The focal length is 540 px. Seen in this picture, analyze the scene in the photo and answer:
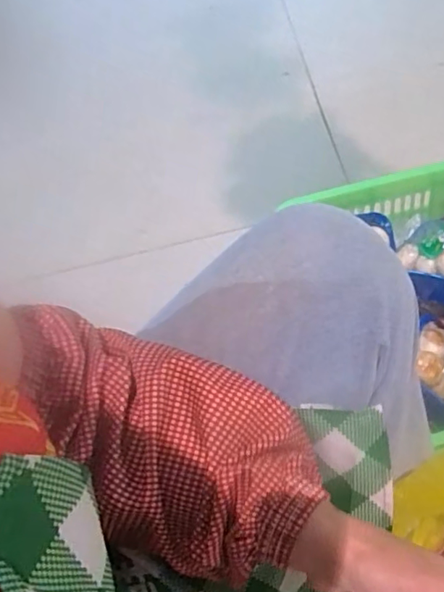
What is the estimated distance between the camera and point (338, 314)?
1.188 feet

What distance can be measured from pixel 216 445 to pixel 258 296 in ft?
0.35

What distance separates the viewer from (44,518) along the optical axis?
0.21 meters

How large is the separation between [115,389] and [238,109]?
3.253 ft

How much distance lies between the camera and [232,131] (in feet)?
3.90

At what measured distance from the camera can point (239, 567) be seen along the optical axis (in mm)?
324

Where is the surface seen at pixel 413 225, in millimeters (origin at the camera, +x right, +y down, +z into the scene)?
(283, -97, 789)

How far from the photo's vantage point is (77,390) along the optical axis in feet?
1.12

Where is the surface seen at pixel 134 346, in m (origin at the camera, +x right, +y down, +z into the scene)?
(-0.054, 0.038, 0.380)

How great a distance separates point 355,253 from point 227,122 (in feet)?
2.96

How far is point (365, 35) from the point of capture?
51.54 inches

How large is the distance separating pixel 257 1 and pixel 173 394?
135.4 cm

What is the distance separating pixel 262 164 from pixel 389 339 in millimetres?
788

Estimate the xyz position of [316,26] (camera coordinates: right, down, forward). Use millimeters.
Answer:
(237, -602, 1382)

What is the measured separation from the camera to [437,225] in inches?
29.47

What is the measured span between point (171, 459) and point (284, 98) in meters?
1.02

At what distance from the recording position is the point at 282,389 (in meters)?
0.37

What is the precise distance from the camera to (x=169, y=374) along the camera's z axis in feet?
1.18
